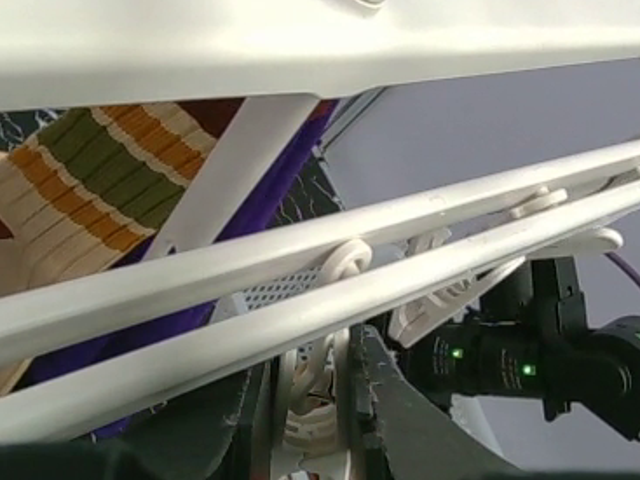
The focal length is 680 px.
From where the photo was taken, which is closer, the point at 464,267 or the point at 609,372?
the point at 464,267

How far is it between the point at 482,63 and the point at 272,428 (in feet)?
0.340

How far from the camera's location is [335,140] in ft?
3.367

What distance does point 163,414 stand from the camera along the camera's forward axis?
0.091 metres

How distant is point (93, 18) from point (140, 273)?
0.038 metres

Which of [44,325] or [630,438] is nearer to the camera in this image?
[44,325]

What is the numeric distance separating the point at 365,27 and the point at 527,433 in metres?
0.821

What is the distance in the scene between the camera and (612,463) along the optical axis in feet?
2.611

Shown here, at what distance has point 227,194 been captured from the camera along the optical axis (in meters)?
0.146

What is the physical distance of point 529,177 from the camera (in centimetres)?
15.6

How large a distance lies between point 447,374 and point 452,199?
40.0 cm

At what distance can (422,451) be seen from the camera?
79mm

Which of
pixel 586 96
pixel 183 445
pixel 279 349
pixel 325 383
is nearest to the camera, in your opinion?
pixel 183 445

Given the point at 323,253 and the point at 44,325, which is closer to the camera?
the point at 44,325

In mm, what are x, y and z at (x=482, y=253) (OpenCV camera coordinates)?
(33, 3, 137)

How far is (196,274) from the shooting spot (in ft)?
0.324

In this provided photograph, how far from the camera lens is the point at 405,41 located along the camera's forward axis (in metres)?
0.144

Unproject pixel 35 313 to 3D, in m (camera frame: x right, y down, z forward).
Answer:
(-0.036, 0.009, 0.086)

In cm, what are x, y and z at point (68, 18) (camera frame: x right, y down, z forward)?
(-3.5, -3.1, 9.6)

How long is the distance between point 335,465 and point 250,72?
0.244ft

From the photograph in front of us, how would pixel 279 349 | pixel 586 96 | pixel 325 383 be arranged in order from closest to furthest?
pixel 279 349 → pixel 325 383 → pixel 586 96

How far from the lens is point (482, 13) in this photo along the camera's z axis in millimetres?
170

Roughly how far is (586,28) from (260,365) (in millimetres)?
157
